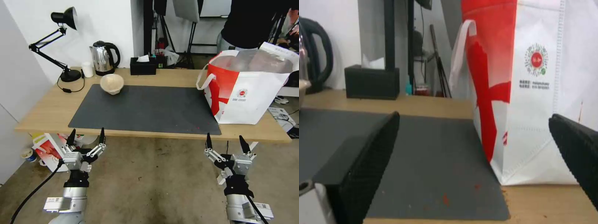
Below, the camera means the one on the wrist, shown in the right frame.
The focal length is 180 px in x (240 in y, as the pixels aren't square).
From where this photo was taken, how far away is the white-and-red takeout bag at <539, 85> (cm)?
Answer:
Close to 32.0 cm.
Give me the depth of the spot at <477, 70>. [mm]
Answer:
I'd estimate 378 mm.
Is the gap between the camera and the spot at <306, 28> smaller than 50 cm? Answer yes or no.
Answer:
no
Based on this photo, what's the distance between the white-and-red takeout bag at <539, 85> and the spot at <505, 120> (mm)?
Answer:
My estimate is 78 mm.
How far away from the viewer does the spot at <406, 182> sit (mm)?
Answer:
Somewhere near 351 mm.
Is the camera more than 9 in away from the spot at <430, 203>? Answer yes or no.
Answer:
yes
